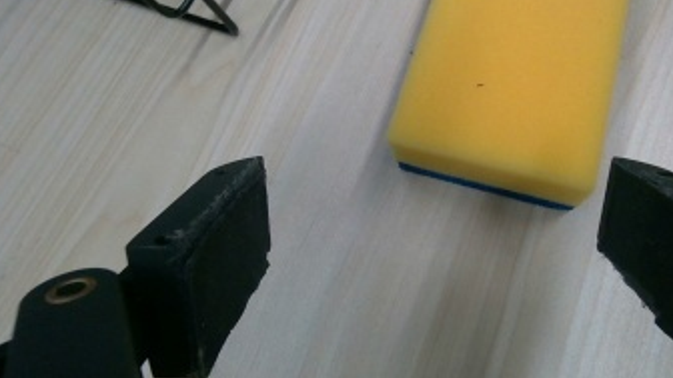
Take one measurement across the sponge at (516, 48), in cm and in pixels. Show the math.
Physical span ~ 6.7 cm
Endpoints: (422, 32), (615, 66)
Span in the image = sqrt((615 - 422)**2 + (66 - 32)**2) = 196 px
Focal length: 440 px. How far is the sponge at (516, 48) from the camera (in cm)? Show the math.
Depth = focal length * physical span / span in the image = 440 * 6.7 / 196 = 15.0 cm
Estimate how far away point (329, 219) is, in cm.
17.6
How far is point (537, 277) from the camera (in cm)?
15.8
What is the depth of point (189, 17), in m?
0.219
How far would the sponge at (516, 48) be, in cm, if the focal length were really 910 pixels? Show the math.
Depth = focal length * physical span / span in the image = 910 * 6.7 / 196 = 31.1 cm
